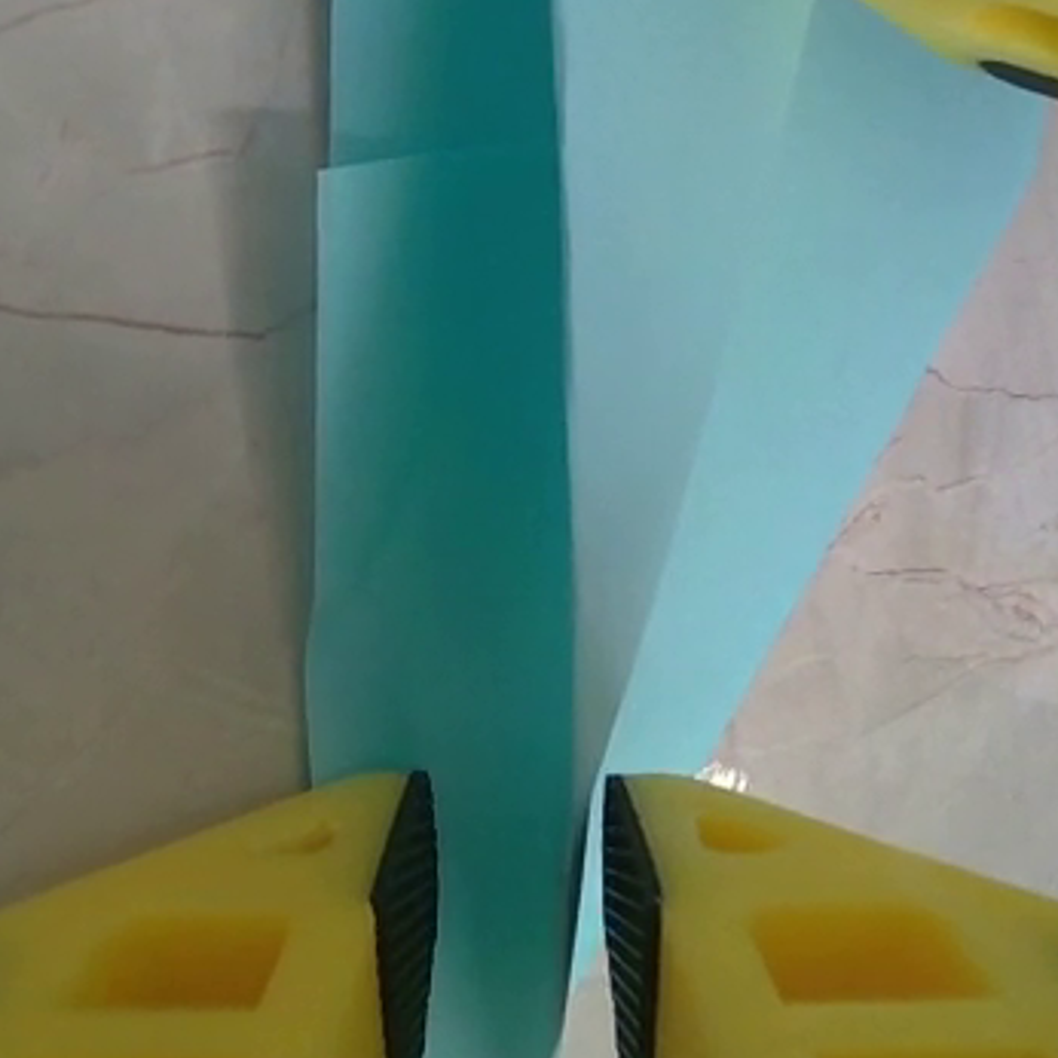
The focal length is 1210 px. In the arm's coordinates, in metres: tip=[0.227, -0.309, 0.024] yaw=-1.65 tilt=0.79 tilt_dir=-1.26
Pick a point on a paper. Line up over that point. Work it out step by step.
Paper: pixel (628, 576)
Spot straight below the gripper: (507, 829)
Error right in the picture ≈ 0.014 m
Error up in the picture ≈ 0.018 m
Picture right, in the arm's axes = (cos(yaw), sin(yaw)) = (cos(-1.65), sin(-1.65)) = (-0.079, -0.997)
Picture up, in the arm's axes = (-sin(yaw), cos(yaw)) = (0.997, -0.079)
Move = error right × picture right + error up × picture up = 0.014 × (-0.079, -0.997) + 0.018 × (0.997, -0.079) = (0.017, -0.015) m
New position = tip + move = (0.227, -0.309) + (0.017, -0.015) = (0.244, -0.324) m
Length of the move = √(0.017² + (-0.015)²) = 0.023 m
Lined up already (within 0.02 m)? 0.023 ≥ 0.02, so no
